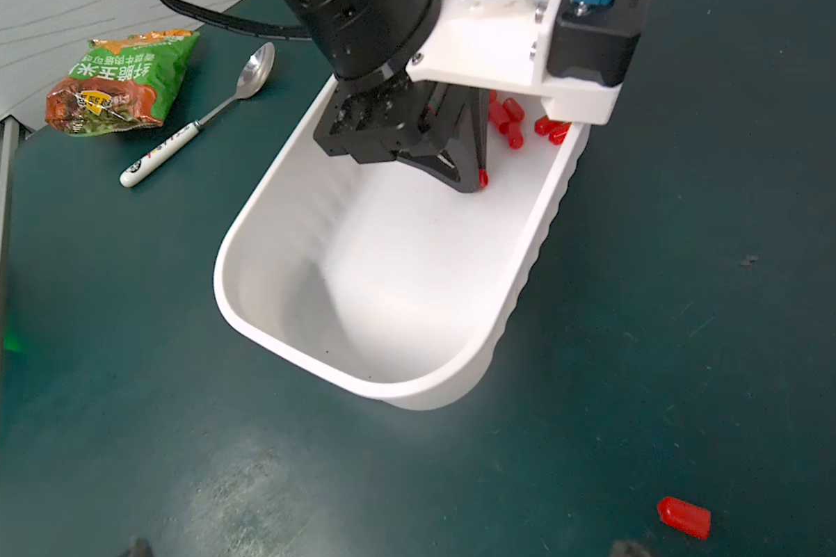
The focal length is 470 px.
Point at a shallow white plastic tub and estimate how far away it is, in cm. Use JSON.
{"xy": [369, 270], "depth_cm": 32.1}
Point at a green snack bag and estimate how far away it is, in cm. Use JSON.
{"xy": [119, 90], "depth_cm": 45.5}
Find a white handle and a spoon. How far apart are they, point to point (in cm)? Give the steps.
White handle: at (161, 154), depth ≈ 44.5 cm
Spoon: at (258, 67), depth ≈ 45.3 cm
Gap in the image plane ≈ 12.1 cm
Depth gap = 45.3 - 44.5 = 0.8 cm
Straight-line distance = √(gap in the image plane² + depth gap²) = √(12.1² + 0.8²) = 12.1 cm
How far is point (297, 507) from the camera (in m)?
0.264
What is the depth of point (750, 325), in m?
0.239
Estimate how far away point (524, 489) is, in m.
0.235
